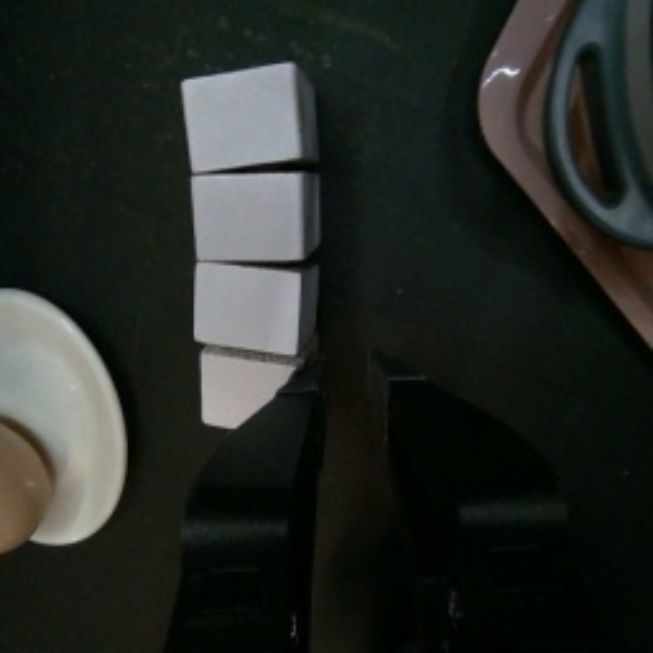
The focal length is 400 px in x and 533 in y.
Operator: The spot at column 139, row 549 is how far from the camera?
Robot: 216 millimeters
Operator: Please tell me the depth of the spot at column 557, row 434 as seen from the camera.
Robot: 162 millimeters
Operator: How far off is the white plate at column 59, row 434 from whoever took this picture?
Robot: 207 millimeters
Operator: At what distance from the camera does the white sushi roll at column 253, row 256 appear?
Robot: 135 millimeters
